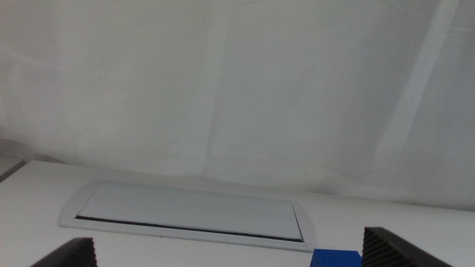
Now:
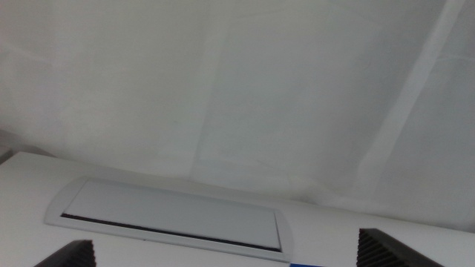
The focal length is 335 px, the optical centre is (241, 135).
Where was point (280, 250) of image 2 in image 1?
[302, 240]
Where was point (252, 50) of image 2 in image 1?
[258, 39]
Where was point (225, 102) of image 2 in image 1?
[234, 95]
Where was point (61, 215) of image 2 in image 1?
[76, 217]
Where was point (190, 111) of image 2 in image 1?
[199, 107]
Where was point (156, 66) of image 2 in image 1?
[161, 63]
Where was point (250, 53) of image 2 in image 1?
[255, 42]
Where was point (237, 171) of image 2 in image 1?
[250, 166]
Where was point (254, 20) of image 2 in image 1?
[257, 8]
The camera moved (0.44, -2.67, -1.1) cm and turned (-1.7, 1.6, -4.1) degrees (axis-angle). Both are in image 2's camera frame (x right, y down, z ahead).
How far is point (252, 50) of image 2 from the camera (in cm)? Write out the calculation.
Match in image 1: (258, 39)
Lens distortion: small
Corrected for the turn = (258, 39) rotated by (1.7, -1.6, 4.1) degrees = (256, 29)
Disparity in y = 29 − 50 = -21 px
Pixels from centre = 29 − 135 = -106 px
Depth = (focal length × move down − pixels from centre × move ahead) ÷ disparity = (335 × (-2.67) − (-106) × (-1.1)) ÷ (-21) = (-894.45 − 116.6) ÷ (-21) = -1011.05 ÷ (-21) = 48.1 cm
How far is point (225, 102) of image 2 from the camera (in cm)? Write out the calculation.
Match in image 1: (234, 95)
Lens distortion: small
Corrected for the turn = (234, 95) rotated by (1.7, -1.6, 4.1) degrees = (228, 84)
Disparity in y = 84 − 102 = -18 px
Pixels from centre = 84 − 135 = -51 px
Depth = (focal length × move down − pixels from centre × move ahead) ÷ disparity = (335 × (-2.67) − (-51) × (-1.1)) ÷ (-18) = (-894.45 − 56.1) ÷ (-18) = -950.55 ÷ (-18) = 52.8 cm
